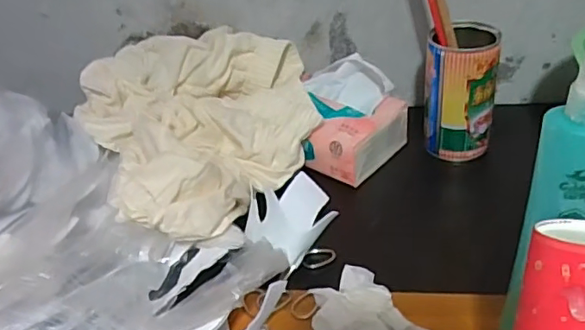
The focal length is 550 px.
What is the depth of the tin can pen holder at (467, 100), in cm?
53.1
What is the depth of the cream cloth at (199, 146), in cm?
54.6
